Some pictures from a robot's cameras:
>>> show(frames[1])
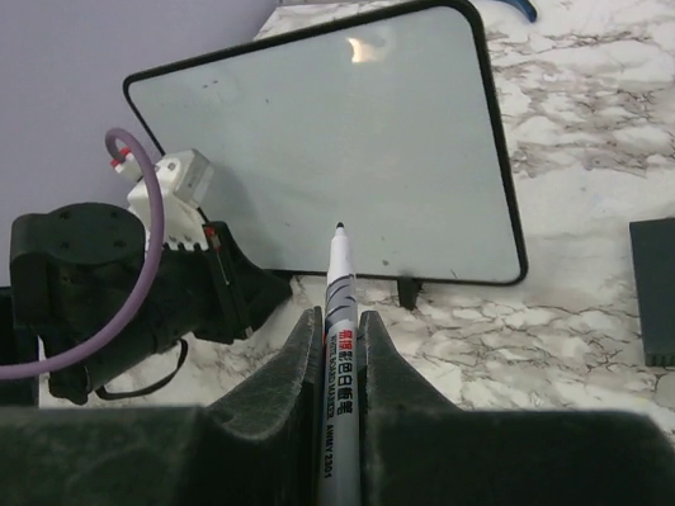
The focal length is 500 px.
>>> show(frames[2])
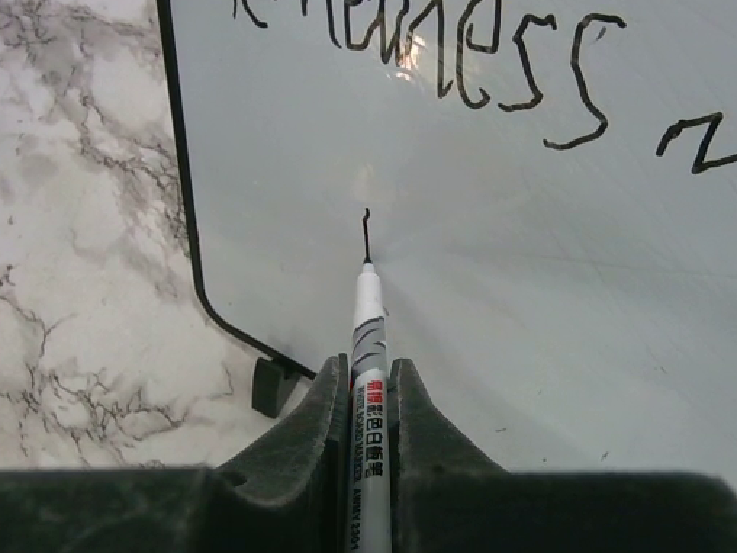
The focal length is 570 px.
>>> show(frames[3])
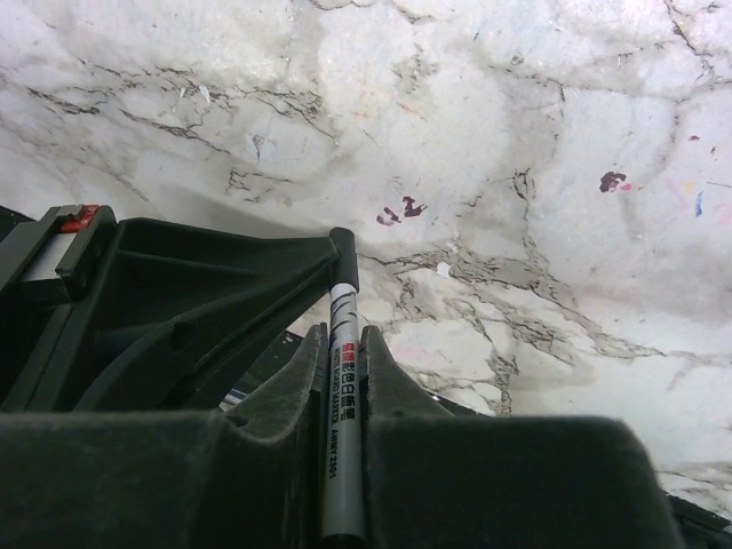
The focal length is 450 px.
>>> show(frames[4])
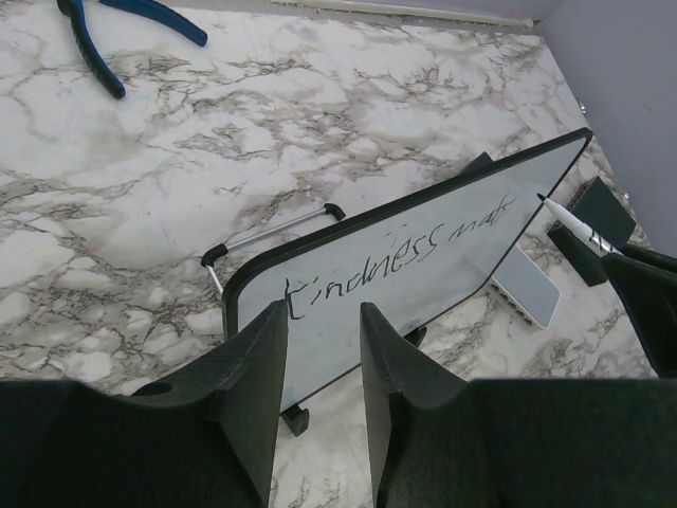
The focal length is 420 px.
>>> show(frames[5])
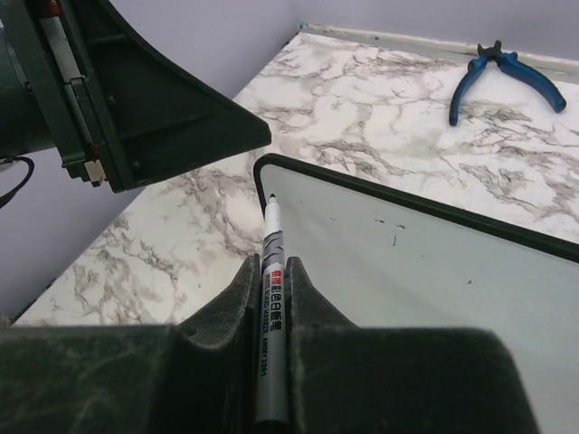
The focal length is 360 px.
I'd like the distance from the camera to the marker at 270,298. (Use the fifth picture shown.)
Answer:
It's roughly 11.5 cm from the lens.
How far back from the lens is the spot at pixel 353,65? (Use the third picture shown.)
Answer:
16.4 cm or so.
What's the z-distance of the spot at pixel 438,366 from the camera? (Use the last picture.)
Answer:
About 3.2 cm.
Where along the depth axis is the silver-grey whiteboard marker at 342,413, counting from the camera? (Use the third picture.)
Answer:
It's 10.1 cm away.
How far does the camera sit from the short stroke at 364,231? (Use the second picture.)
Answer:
Maybe 19.4 cm.
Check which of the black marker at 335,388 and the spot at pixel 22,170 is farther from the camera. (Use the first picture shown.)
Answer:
It would be the spot at pixel 22,170.
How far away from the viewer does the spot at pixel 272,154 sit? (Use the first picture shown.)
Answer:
The camera is 38.2 cm from the spot at pixel 272,154.
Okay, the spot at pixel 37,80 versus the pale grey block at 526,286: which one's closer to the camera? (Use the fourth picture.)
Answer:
Should be the spot at pixel 37,80.
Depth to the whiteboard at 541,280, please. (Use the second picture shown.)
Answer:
Its depth is about 16.4 cm.
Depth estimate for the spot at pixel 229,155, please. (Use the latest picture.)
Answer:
About 18.8 cm.
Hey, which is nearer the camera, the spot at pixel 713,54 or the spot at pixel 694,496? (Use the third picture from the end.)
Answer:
The spot at pixel 713,54 is nearer.
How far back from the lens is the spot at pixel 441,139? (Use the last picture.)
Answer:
The spot at pixel 441,139 sits about 44.2 cm away.
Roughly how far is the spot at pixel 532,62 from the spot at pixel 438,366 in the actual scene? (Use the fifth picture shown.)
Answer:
My estimate is 57.2 cm.
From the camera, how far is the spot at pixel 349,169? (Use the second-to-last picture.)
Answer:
I'd estimate 46.7 cm.
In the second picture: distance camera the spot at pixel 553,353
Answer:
Looks like 17.5 cm.
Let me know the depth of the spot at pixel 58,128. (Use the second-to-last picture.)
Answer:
That's 34.7 cm.
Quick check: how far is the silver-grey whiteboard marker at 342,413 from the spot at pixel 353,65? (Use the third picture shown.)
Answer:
12.6 cm
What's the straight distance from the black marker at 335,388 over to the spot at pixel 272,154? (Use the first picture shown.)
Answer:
I get 29.7 cm.
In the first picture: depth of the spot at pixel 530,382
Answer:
Its depth is about 34.6 cm.
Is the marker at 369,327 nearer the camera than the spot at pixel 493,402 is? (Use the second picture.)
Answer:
yep
